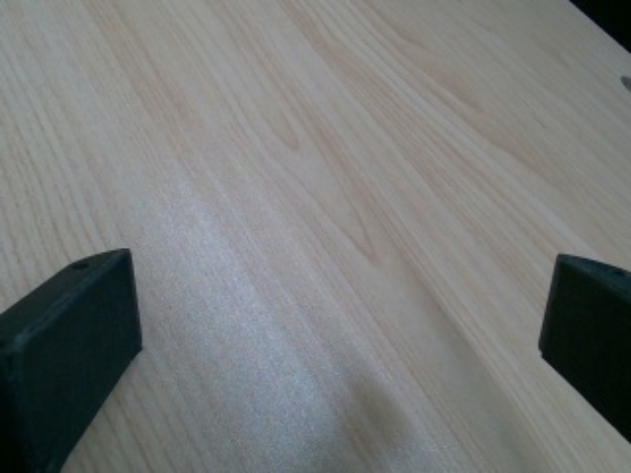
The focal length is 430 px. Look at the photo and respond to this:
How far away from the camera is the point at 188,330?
0.101 metres

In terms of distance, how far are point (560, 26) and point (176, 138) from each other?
0.408 meters

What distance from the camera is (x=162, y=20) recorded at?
6.36 inches

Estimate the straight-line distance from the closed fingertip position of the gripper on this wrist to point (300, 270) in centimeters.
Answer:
1.5

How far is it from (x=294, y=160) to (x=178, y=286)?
64mm

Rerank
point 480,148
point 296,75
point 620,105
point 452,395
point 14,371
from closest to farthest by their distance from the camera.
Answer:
point 14,371 → point 452,395 → point 296,75 → point 480,148 → point 620,105

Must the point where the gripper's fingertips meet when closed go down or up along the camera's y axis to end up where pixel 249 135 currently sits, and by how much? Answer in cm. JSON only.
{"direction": "up", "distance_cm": 4.1}

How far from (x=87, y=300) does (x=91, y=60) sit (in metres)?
0.105

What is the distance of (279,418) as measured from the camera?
9.8cm

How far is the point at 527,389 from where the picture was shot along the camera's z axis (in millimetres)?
134

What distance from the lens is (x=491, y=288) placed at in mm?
154

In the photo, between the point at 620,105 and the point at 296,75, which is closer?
the point at 296,75

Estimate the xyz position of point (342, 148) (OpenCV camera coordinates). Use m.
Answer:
(0.010, -0.033, 0.163)

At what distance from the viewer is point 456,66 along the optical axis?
0.249 metres

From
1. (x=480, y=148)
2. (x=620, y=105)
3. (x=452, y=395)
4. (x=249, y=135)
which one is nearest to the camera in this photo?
(x=452, y=395)

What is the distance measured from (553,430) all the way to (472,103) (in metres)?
0.163

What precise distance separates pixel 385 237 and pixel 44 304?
0.351 ft

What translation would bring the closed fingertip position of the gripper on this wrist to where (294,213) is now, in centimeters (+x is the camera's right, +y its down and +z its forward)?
(-1.2, -1.4, 2.2)

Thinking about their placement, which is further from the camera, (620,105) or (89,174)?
(620,105)

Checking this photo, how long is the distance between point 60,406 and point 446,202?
0.485ft

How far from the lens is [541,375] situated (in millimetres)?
140

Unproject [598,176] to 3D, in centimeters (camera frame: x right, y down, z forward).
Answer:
(15.9, -3.4, 24.4)

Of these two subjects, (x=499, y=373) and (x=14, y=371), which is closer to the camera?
(x=14, y=371)

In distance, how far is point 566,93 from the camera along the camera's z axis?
0.981 ft

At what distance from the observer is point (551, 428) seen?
0.130 m

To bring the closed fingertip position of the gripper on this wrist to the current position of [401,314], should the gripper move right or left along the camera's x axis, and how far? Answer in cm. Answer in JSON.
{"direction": "right", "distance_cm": 2.1}

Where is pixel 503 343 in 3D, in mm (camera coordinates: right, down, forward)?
(61, 35, 141)
